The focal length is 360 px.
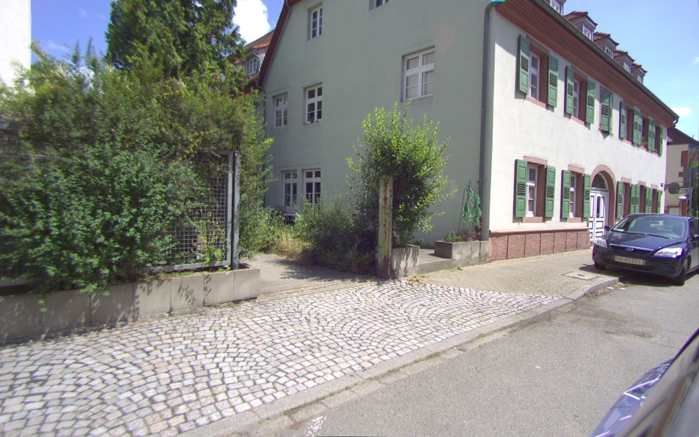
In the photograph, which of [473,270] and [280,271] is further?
[473,270]

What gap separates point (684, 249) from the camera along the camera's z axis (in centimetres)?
778

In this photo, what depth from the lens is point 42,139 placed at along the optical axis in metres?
3.70

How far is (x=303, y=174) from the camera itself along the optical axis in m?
15.0

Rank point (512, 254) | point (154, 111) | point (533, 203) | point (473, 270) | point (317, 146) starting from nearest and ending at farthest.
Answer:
point (154, 111) → point (473, 270) → point (512, 254) → point (533, 203) → point (317, 146)

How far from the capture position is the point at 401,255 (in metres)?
7.13

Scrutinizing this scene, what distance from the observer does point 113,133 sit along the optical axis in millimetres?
4061

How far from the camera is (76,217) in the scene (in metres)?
3.61

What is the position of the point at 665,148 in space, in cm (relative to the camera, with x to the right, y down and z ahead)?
(1830, -362, 2061)

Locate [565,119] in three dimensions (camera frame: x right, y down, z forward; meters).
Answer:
(7.40, -3.04, 12.12)

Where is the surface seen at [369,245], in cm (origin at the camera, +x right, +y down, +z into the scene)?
(53, 65, 765)

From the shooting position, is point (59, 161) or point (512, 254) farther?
point (512, 254)

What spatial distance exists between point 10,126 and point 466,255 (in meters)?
8.28

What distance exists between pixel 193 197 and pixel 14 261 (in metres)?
2.35

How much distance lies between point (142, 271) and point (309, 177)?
10.8 meters

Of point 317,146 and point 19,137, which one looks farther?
point 317,146

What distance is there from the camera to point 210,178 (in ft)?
16.0

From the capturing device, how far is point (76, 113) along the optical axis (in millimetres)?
3865

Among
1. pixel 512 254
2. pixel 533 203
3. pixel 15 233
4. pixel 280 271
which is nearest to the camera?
pixel 15 233

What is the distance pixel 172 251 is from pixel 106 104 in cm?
207

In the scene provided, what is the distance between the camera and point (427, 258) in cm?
809

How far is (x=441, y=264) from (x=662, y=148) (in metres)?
20.3

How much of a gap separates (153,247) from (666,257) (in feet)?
32.8
